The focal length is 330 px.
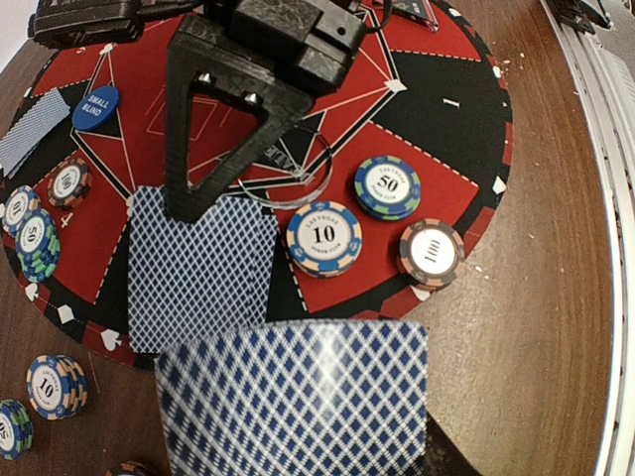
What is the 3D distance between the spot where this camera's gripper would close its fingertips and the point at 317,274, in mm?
91

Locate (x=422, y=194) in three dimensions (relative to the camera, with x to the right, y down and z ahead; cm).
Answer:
(6.0, -3.3, 20.2)

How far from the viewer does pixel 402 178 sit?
0.194 meters

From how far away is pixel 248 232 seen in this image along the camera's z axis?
6.86 inches

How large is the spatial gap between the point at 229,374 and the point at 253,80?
11.0cm

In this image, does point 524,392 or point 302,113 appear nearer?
point 302,113

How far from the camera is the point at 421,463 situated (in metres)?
0.061

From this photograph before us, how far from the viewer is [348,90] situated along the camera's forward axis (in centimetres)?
22.8

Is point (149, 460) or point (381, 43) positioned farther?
point (381, 43)

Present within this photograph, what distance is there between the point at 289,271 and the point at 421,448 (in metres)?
0.131

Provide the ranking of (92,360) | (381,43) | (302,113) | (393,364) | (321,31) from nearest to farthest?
(393,364)
(321,31)
(302,113)
(92,360)
(381,43)

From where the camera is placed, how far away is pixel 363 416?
6.2cm

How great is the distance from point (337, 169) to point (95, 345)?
189mm

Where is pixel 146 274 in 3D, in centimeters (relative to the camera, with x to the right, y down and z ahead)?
(-8.6, 1.2, 14.3)

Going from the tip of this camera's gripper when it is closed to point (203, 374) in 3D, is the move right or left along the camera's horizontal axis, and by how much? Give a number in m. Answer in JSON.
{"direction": "left", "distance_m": 0.022}

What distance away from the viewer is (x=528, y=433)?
15.8 cm

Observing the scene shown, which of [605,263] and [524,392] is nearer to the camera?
[524,392]

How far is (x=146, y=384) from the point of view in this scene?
0.163 metres

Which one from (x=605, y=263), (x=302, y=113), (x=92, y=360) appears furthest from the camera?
(x=605, y=263)

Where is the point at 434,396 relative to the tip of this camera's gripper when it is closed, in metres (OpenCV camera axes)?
(0.059, 0.029, 0.074)

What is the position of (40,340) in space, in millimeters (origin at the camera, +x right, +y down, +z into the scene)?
(-196, 63, 165)

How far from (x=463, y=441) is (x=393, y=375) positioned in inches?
5.54

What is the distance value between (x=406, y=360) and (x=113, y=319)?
180 mm

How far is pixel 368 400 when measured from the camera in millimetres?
63

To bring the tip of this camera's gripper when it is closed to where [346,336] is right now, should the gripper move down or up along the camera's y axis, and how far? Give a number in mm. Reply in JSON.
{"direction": "up", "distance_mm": 35}

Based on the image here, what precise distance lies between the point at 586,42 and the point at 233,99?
0.472m

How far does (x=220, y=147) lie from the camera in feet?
0.687
